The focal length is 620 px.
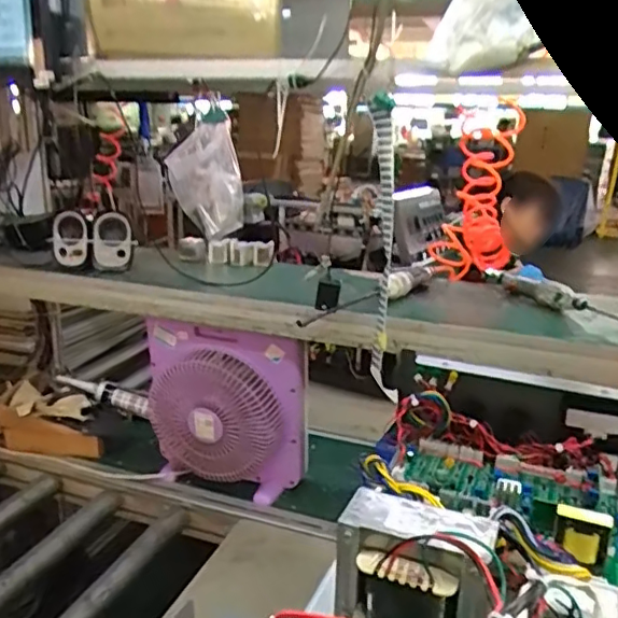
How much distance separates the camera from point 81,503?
1.28 meters

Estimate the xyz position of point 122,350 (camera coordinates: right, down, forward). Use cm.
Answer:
(-61.8, 13.7, 206.1)

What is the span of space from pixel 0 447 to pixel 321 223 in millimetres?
982

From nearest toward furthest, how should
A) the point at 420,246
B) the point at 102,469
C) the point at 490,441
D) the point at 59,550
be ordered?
the point at 490,441 → the point at 59,550 → the point at 102,469 → the point at 420,246

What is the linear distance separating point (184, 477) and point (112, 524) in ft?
3.16

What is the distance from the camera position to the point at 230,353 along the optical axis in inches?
45.03

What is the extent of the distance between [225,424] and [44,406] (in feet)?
1.41

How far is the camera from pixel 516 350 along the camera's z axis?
3.138 ft

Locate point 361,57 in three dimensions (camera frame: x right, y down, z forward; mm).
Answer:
(71, -341, 845)

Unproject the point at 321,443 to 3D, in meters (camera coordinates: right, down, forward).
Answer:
(0.029, 0.309, 1.435)

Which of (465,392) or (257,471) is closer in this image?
(465,392)

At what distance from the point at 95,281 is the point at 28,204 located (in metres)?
0.47

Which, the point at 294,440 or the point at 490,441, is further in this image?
the point at 294,440

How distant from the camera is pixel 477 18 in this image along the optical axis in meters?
0.75

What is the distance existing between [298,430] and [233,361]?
183mm

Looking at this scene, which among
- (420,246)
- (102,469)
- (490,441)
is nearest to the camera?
(490,441)

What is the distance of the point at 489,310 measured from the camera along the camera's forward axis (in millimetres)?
1089

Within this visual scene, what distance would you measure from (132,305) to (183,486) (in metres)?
0.37

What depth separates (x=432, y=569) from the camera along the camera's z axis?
45.2cm

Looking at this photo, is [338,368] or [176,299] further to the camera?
[338,368]

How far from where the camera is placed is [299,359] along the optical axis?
3.667 feet

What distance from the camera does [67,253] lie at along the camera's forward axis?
3.976 feet

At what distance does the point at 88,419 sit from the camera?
1.32 metres
